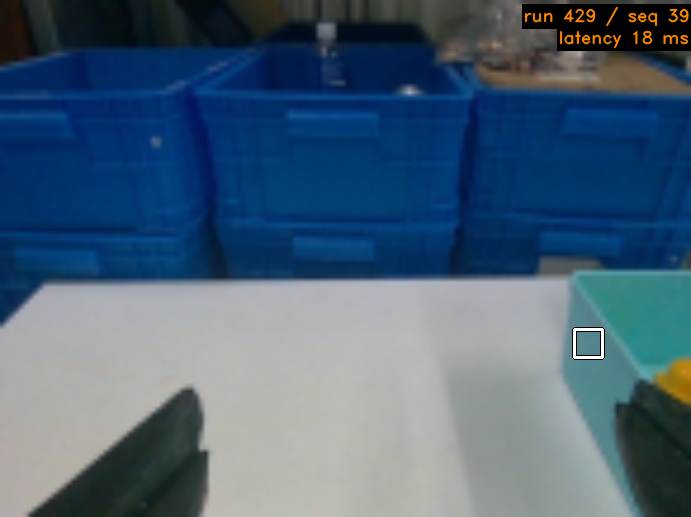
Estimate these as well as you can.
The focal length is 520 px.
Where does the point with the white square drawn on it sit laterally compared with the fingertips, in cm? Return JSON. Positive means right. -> {"right_cm": 16.6}
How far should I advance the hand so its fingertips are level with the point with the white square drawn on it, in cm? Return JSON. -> {"value_cm": 25.0}
